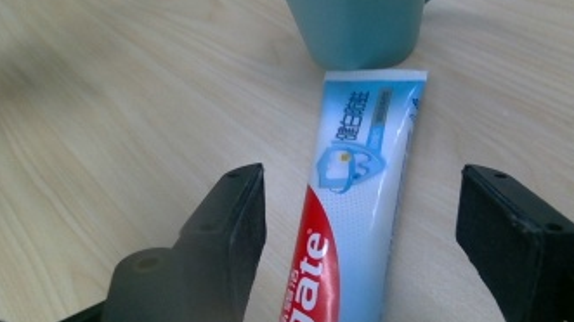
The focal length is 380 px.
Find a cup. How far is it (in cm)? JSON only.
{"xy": [356, 6], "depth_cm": 17.9}
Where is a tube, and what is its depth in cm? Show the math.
Position in the image: (349, 239)
Opposite edges: (302, 215), (393, 231)
Apparent size = √((393 - 302)² + (231 - 215)²) = 92 px
Physical size ≈ 3.8 cm
Distance = focal length × physical size / apparent size = 380 × 3.8 / 92 = 15.7 cm
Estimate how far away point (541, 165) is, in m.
0.179
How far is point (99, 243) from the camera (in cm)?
20.1
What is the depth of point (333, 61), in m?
0.220
